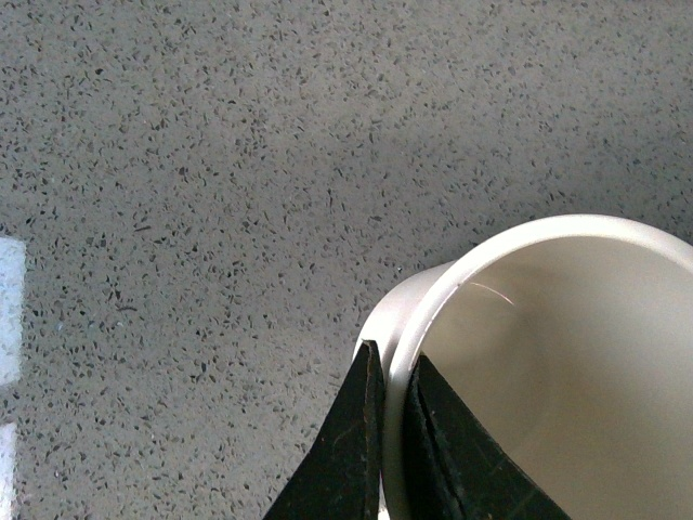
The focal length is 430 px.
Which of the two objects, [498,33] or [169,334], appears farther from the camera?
[498,33]

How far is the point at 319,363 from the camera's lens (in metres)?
0.167

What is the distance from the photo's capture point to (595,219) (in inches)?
3.34

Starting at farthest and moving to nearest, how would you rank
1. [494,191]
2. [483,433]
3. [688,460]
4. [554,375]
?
[494,191] > [554,375] > [688,460] > [483,433]

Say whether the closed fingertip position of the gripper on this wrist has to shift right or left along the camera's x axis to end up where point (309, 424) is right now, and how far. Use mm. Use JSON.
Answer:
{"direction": "left", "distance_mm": 23}

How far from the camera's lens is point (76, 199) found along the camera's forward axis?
0.541 ft

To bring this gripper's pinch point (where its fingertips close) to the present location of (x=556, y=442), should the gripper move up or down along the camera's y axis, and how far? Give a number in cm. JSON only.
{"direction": "down", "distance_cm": 4.0}

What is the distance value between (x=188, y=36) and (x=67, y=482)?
178 millimetres

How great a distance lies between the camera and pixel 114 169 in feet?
0.550

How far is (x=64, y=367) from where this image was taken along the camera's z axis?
158 mm

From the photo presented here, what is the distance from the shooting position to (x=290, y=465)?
162 mm

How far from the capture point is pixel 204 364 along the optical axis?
163mm

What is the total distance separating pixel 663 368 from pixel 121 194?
0.188 m

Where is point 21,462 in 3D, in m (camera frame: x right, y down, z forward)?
(-0.117, 0.070, 0.154)

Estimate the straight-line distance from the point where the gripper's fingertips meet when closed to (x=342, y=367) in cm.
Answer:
7.0

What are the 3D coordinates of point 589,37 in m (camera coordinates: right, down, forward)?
(0.110, -0.103, 0.193)

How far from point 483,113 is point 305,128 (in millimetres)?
76

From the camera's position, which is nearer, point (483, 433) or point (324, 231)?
point (483, 433)

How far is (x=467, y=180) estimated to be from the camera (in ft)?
0.590

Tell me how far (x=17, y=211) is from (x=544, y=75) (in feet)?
0.731

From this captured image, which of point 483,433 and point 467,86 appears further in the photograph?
point 467,86

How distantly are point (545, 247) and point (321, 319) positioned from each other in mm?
94

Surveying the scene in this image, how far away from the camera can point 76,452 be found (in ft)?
0.511

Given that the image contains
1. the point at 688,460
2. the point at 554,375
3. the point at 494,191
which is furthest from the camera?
the point at 494,191

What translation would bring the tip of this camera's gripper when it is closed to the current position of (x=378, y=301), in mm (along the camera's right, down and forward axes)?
(4, -7, 70)

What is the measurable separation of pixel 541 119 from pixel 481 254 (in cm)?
13.2

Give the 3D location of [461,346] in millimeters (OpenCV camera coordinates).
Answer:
(46, 31, 170)
